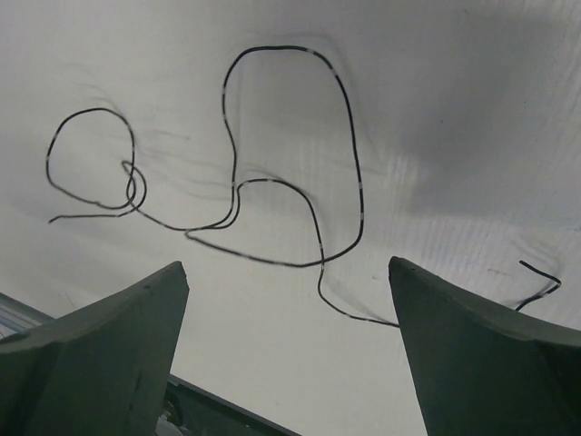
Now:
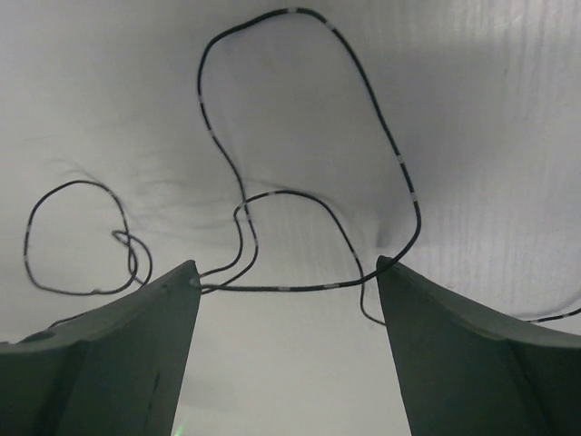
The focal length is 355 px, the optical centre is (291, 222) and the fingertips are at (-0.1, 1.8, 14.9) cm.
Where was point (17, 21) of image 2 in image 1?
out of view
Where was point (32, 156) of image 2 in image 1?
[74, 77]
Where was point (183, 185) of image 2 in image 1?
[188, 144]
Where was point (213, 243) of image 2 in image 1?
[199, 196]
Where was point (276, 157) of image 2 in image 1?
[271, 150]
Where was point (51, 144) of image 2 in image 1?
[92, 73]
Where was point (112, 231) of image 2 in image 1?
[121, 160]
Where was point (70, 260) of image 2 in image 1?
[82, 171]
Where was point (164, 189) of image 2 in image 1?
[172, 141]
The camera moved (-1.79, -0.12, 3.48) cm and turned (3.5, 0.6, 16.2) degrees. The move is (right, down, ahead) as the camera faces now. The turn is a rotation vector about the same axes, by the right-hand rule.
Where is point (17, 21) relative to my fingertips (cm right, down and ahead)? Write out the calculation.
Match in image 1: out of view, so can't triangulate
Depth ≈ 13.0 cm
Right of the camera = (x - centre x) * depth / focal length = (17 - 291) * 13.0 / 355 = -10.0 cm
Down from the camera = (y - centre y) * depth / focal length = (21 - 222) * 13.0 / 355 = -7.4 cm
Offset = (right, down, depth) - fingertips = (-10.0, -7.4, 13.0) - (-0.1, 1.8, 14.9) = (-9.9, -9.2, -1.9) cm
Between the fingers? no
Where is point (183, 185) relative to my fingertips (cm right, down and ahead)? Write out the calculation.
Match in image 1: (188, 144)
Lens distortion: small
With the camera's turn undone = (188, 144) rotated by (-3.5, -0.6, -16.2) degrees = (170, 198)
Disparity in x = 170 - 183 = -13 px
Pixels from centre = 170 - 291 = -121 px
Depth = (focal length * move right - pixels from centre * move ahead) / disparity = (355 * (-1.79) - (-121) * 3.48) / (-13) = (-635.45 - (-421.08)) / (-13) = -214.37 / (-13) = 16.5 cm
Right of the camera = (x - centre x) * depth / focal length = (183 - 291) * 16.5 / 355 = -5.0 cm
Down from the camera = (y - centre y) * depth / focal length = (185 - 222) * 16.5 / 355 = -1.7 cm
Offset = (right, down, depth) - fingertips = (-5.0, -1.7, 16.5) - (-0.1, 1.8, 14.9) = (-4.9, -3.5, 1.6) cm
Between the fingers? no
